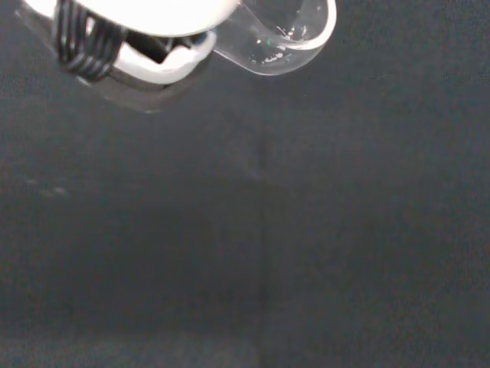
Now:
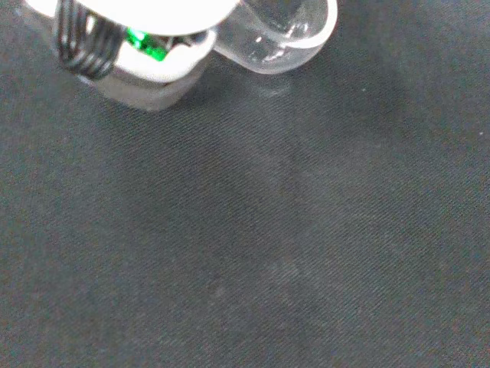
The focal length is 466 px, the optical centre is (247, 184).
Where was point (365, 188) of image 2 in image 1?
[304, 150]
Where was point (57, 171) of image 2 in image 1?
[137, 140]
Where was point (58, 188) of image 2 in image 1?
[138, 148]
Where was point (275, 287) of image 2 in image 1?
[251, 201]
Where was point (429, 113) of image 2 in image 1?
[346, 107]
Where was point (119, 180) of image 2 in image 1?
[169, 145]
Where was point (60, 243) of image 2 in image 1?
[140, 176]
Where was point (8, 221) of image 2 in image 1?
[115, 165]
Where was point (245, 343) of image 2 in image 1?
[235, 228]
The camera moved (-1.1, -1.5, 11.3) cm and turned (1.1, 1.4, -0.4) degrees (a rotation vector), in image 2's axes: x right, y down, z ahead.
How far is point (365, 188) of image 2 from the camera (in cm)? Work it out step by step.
Same point in image 1: (304, 150)
Lens distortion: small
Corrected for the turn = (304, 150) rotated by (-1.1, -1.4, 0.4) degrees = (293, 159)
Parallax in x = 293 - 365 = -72 px
Pixels from centre = 293 - 247 = 46 px
Depth = (focal length * move right - pixels from centre * move ahead) / parallax = (466 * (-1.1) - 46 * 11.3) / (-72) = (-512.6 - 519.8) / (-72) = -1032.4 / (-72) = 14.3 cm
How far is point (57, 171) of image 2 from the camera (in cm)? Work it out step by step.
Same point in image 1: (137, 140)
Lens distortion: small
Corrected for the turn = (137, 140) rotated by (-1.1, -1.4, 0.4) degrees = (125, 148)
Parallax in x = 125 - 57 = 68 px
Pixels from centre = 125 - 247 = -122 px
Depth = (focal length * move right - pixels from centre * move ahead) / parallax = (466 * (-1.1) - (-122) * 11.3) / 68 = (-512.6 - (-1378.6)) / 68 = 866 / 68 = 12.7 cm
